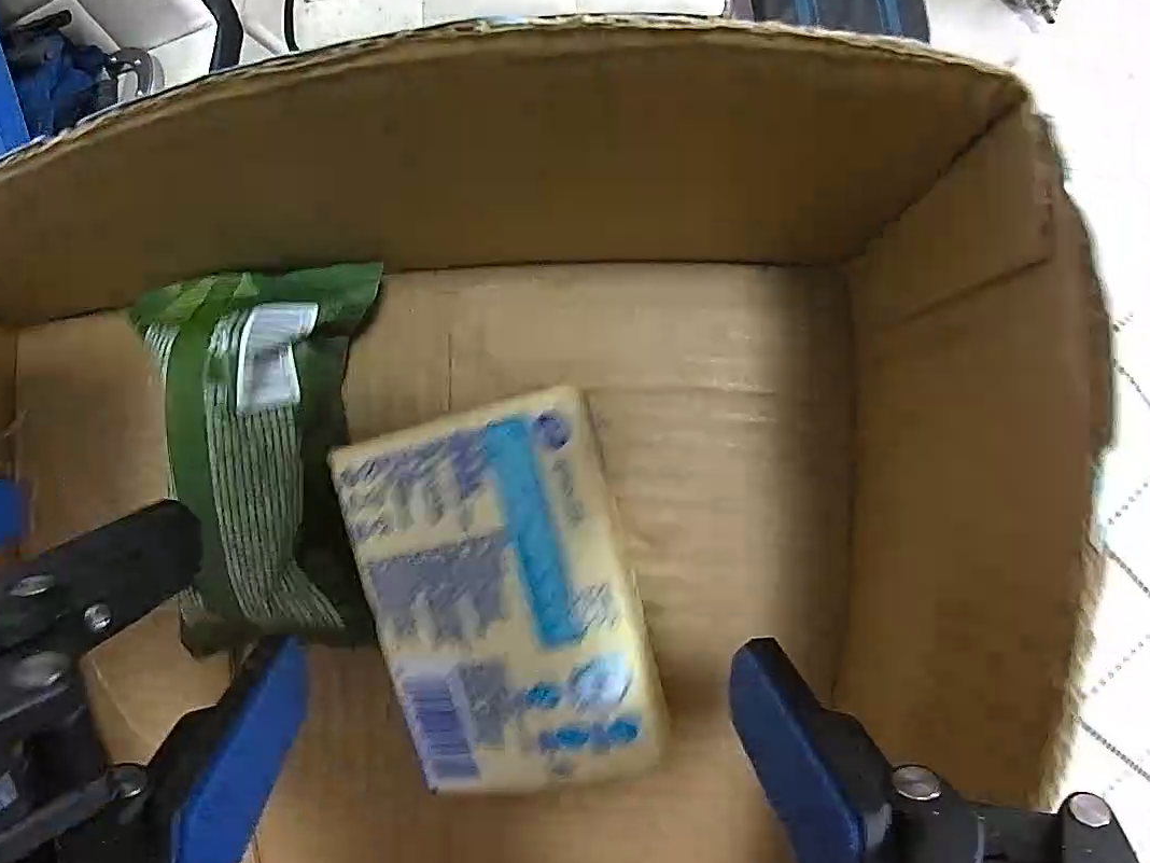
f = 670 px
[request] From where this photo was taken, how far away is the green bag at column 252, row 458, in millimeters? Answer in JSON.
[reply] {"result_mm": 162}
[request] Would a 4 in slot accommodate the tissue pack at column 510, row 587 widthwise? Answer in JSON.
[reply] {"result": true}
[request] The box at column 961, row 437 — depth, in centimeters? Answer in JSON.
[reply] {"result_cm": 11.4}
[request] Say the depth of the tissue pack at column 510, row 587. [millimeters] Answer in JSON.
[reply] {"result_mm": 146}
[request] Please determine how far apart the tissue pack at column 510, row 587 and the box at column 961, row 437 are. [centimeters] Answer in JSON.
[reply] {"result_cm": 10.2}
